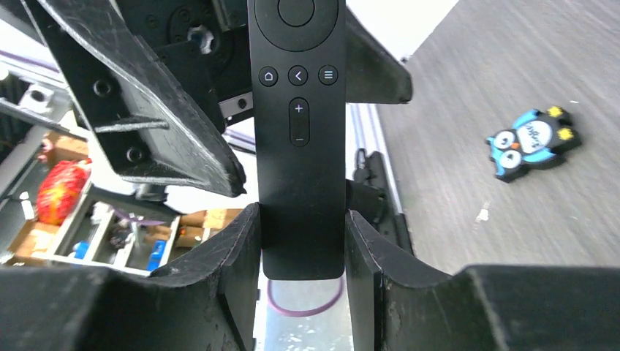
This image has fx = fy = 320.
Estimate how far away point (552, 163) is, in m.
0.269
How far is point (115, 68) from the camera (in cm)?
10.5
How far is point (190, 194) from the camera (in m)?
0.457
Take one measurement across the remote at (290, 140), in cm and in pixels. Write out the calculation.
True size ≈ 3.7 cm
Edges: (256, 140), (344, 140)
Size in the image = 344 - 256 = 88 px
